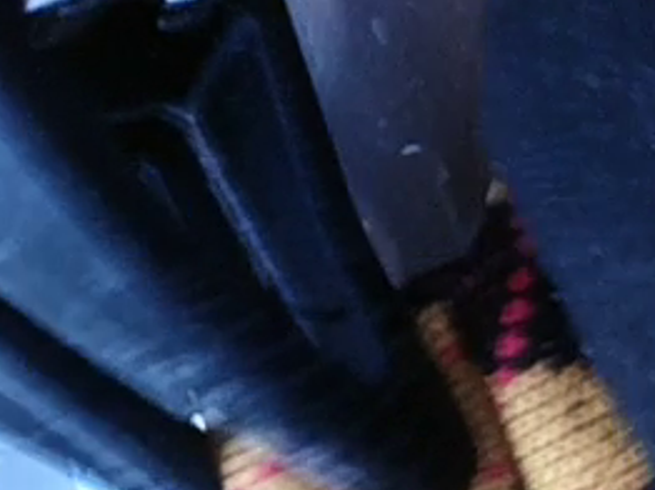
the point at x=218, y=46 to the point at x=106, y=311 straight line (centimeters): 4.2
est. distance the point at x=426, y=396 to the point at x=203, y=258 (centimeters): 2.6
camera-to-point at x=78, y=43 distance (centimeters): 8.5
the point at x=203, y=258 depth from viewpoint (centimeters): 7.5
